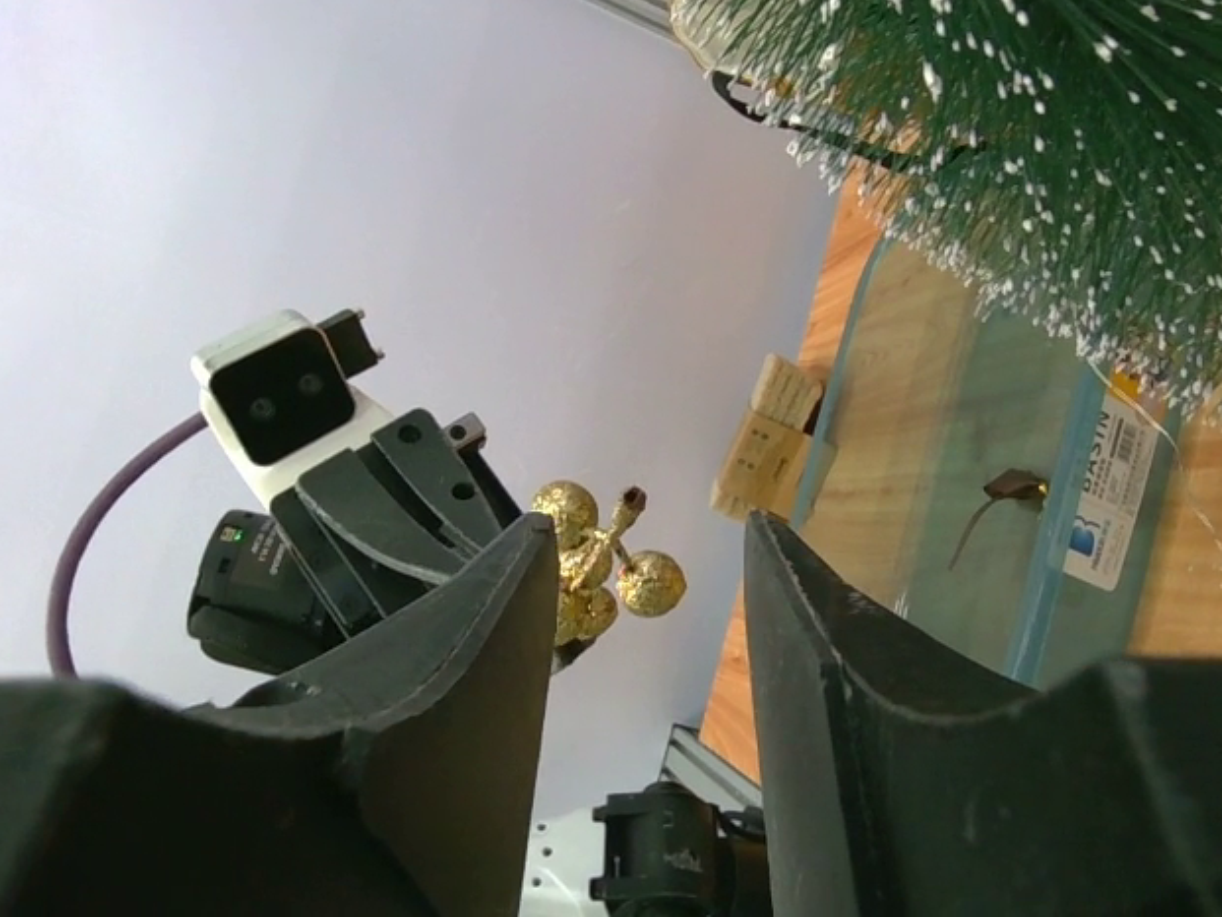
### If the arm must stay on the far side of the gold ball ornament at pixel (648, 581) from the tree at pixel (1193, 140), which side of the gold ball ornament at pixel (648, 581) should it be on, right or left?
left

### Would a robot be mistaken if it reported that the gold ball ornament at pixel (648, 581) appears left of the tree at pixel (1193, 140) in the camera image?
no

